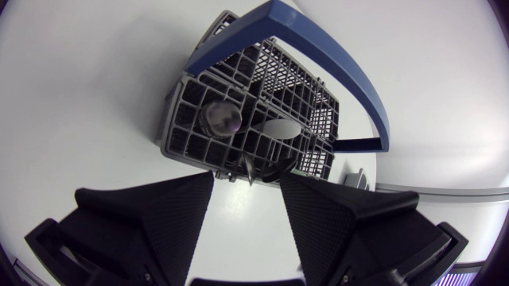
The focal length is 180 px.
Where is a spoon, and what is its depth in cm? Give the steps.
Location: (281, 129)
Edge pixels: (254, 129), (301, 129)
Apparent size = 301 - 254 = 47 px
Real size ≈ 4.3 cm
Depth = focal length × real size / apparent size = 180 × 4.3 / 47 = 16.5 cm
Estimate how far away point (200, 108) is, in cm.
13.3
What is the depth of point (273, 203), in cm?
33.0
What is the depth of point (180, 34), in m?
0.241
